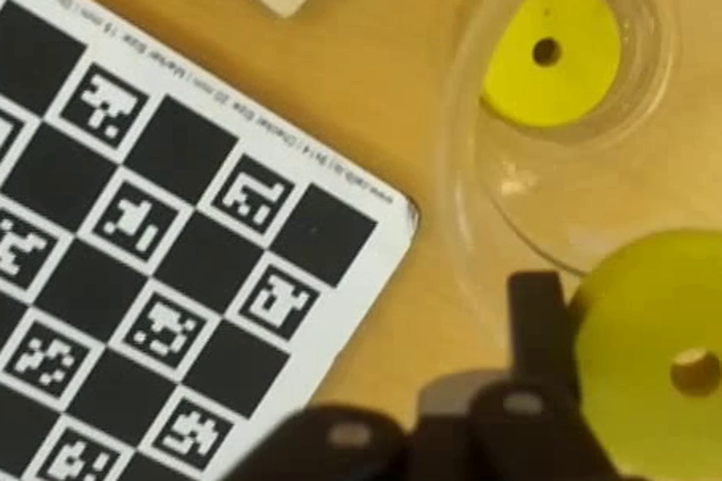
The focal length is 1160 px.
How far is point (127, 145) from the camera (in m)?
0.272
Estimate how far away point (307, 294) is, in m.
0.290
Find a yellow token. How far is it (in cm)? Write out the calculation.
Location: (700, 354)
Opposite edges: (680, 231), (714, 475)
Size in pixels = √((714 - 680)² + (475 - 231)²) = 246 px
Actual size ≈ 3.6 cm
Distance from the camera = focal length · actual size / size in pixels = 1160 · 3.6 / 246 = 17.0 cm
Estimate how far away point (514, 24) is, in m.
0.279
